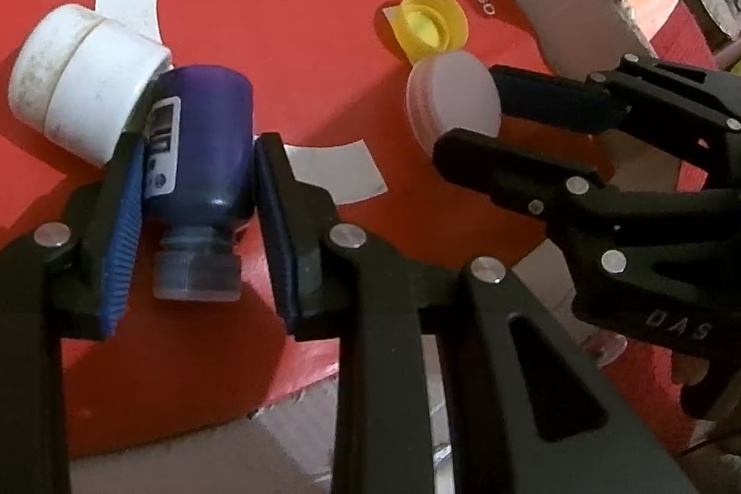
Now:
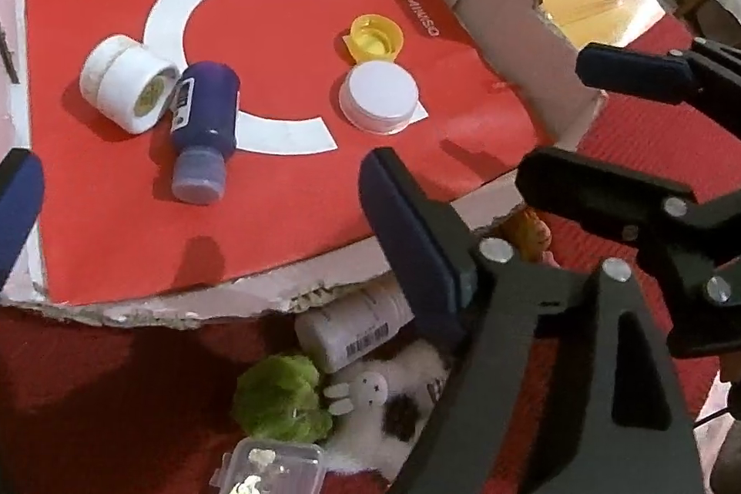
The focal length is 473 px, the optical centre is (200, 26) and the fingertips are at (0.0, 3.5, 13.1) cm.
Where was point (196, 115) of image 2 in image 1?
[189, 169]
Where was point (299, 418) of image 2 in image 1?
out of view
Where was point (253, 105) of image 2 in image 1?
[271, 118]
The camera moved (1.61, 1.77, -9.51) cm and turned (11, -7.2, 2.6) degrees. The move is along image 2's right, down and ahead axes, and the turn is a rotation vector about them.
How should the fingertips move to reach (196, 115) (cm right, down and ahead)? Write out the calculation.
Match in image 1: (189, 169)
Lens distortion: small
With the camera's turn undone = (189, 169) rotated by (-11, 7.2, -2.6) degrees = (260, 276)
Disparity in y = 276 - 115 = 161 px
Pixels from centre = 276 - 26 = 250 px
Depth = (focal length * move down - pixels from centre * move ahead) / disparity = (473 * 1.77 - 250 * (-9.51)) / 161 = (837.21 - (-2377.5)) / 161 = 3214.71 / 161 = 20.0 cm
Right of the camera = (x - centre x) * depth / focal length = (196 - 200) * 20.0 / 473 = -0.2 cm
Down from the camera = (y - centre y) * depth / focal length = (115 - 26) * 20.0 / 473 = 3.8 cm
Offset = (right, down, depth) - fingertips = (-0.2, 3.8, 20.0) - (0.0, 3.5, 13.1) = (-0.2, 0.3, 6.9) cm
Is that point where the fingertips would close? no
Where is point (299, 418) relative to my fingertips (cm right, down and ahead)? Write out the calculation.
Match in image 1: out of view, so can't triangulate
Depth by eye ≈ 11.9 cm
Right of the camera ≈ 3.4 cm
Down from the camera ≈ 13.6 cm
Offset = (right, down, depth) - fingertips = (3.4, 13.6, 11.9) - (0.0, 3.5, 13.1) = (3.4, 10.1, -1.2) cm
Is that point where the fingertips would close? no
